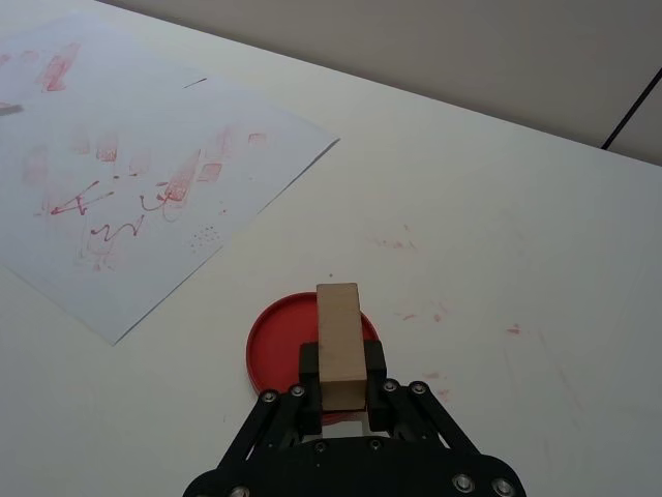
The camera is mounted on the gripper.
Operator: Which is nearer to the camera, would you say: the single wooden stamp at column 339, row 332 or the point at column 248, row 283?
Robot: single wooden stamp at column 339, row 332
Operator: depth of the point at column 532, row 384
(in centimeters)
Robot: 21.2
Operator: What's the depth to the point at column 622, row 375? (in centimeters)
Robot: 22.1
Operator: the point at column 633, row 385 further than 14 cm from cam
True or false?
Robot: true
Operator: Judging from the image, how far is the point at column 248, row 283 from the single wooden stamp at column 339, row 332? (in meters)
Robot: 0.087
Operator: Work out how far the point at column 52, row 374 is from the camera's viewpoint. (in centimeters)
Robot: 19.0
